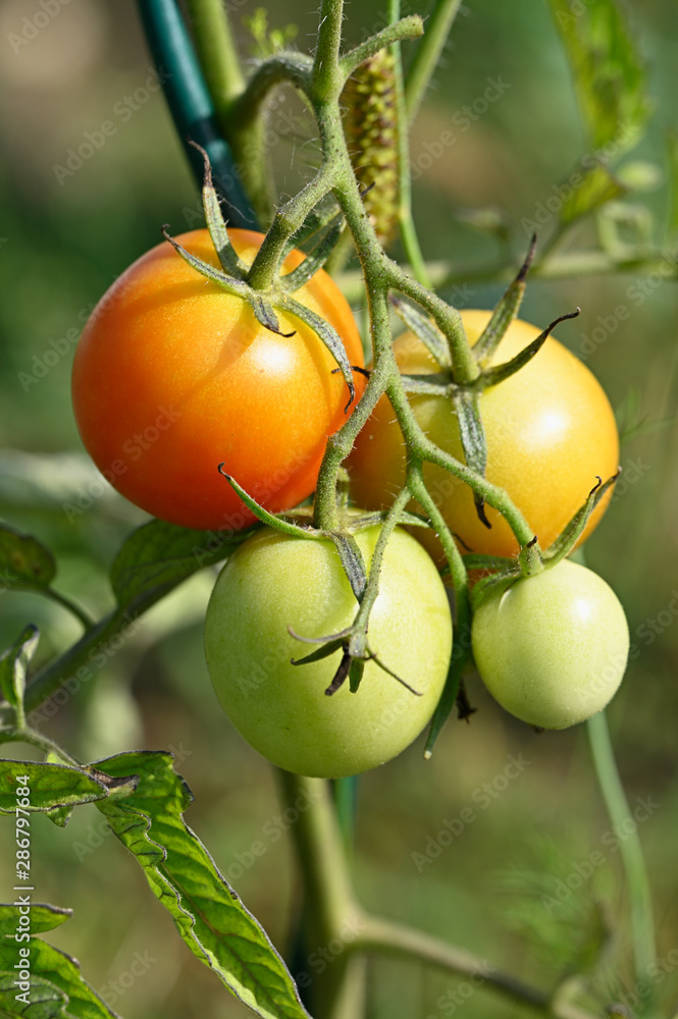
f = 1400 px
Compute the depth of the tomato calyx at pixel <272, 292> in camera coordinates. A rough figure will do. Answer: 29 cm
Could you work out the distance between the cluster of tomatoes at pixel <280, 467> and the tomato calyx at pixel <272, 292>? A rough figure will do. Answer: 4 cm
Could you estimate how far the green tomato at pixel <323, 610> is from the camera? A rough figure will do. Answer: 28 cm
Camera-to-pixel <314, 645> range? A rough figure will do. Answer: 27 cm
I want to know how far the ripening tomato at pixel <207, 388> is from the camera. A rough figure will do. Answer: 28 cm
